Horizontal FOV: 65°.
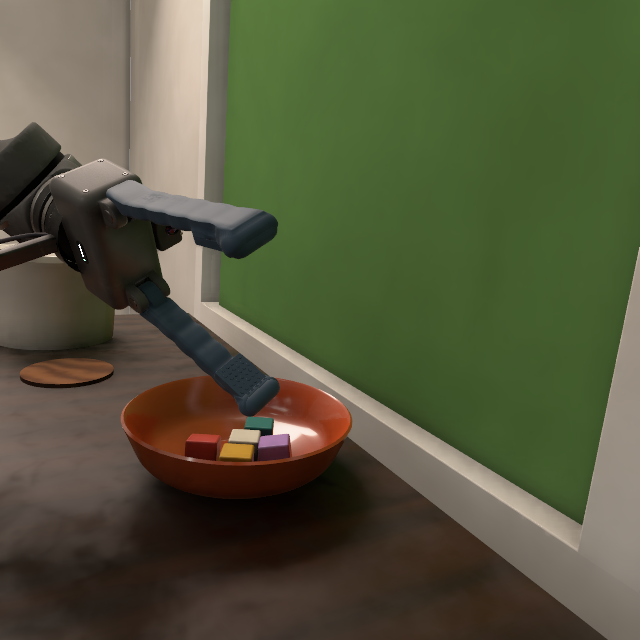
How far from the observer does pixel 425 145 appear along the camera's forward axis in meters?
0.582

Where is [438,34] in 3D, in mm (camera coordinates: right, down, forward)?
(131, -316, 559)

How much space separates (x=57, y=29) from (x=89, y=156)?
1.928ft

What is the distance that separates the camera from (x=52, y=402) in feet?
1.695

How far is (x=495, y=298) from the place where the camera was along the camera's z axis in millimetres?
500

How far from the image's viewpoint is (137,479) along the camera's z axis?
15.21 inches

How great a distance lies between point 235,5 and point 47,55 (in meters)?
1.847

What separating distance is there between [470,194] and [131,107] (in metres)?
2.573

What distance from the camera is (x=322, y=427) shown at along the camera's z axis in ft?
1.459

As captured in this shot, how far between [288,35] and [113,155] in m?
2.098

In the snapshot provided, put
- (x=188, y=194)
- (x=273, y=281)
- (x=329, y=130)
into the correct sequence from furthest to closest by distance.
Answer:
(x=188, y=194), (x=273, y=281), (x=329, y=130)

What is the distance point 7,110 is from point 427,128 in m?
2.564

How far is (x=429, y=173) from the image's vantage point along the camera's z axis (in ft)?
1.896

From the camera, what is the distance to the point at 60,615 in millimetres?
256

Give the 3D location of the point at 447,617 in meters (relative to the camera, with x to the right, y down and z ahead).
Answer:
(0.069, 0.162, 0.275)

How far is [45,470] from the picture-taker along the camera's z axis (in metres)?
0.389

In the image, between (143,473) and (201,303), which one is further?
(201,303)

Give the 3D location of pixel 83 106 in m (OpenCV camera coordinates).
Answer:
(-1.198, -1.082, 2.555)

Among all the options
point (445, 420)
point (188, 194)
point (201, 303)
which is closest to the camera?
point (445, 420)

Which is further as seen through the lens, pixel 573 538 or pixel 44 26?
pixel 44 26

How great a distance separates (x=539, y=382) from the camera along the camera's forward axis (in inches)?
18.05

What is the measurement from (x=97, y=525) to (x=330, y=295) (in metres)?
0.511

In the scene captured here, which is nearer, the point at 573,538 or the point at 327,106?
the point at 573,538
